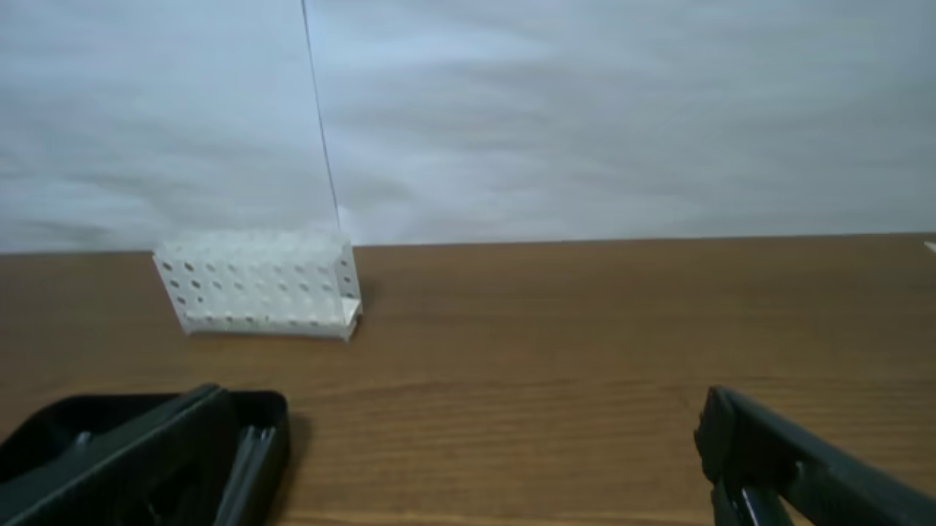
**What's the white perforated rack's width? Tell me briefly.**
From the image, the width of the white perforated rack is estimated at 10.2 centimetres.

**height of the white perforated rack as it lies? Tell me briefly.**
The white perforated rack rises 9.4 centimetres from the tabletop.

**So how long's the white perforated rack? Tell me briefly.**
At full length, the white perforated rack measures close to 18.5 centimetres.

